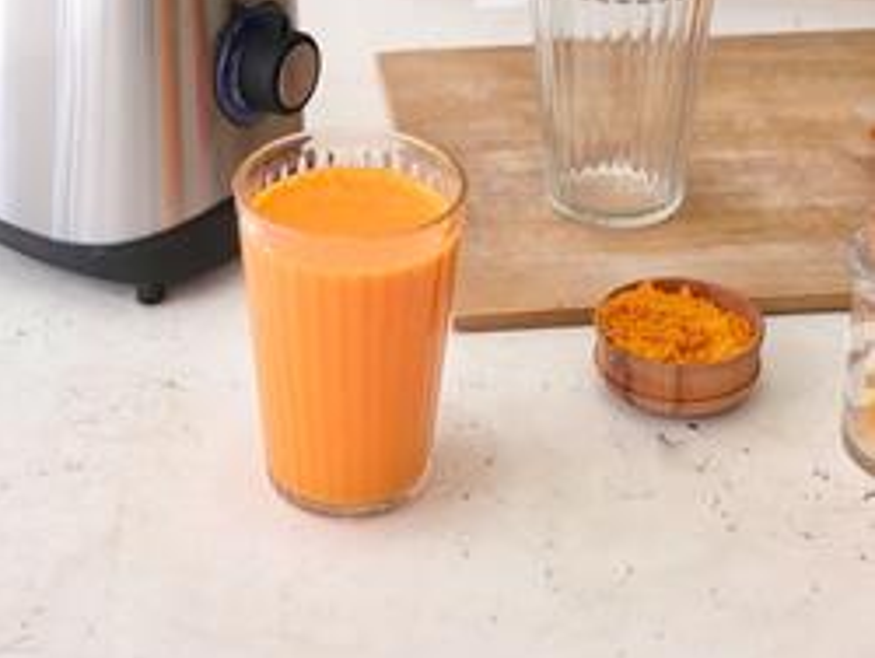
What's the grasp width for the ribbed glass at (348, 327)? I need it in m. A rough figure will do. From the image, the width of the ribbed glass at (348, 327) is estimated at 0.07 metres.
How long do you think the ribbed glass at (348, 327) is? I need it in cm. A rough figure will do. Measured along its longest side, the ribbed glass at (348, 327) is about 14 centimetres.
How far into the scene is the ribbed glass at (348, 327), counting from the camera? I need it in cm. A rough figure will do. Measured from the camera, the ribbed glass at (348, 327) is 120 centimetres away.
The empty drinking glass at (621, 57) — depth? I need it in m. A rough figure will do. The range from the camera to the empty drinking glass at (621, 57) is 1.39 metres.
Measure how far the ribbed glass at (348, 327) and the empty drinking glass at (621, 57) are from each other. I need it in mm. The distance of the ribbed glass at (348, 327) from the empty drinking glass at (621, 57) is about 235 millimetres.
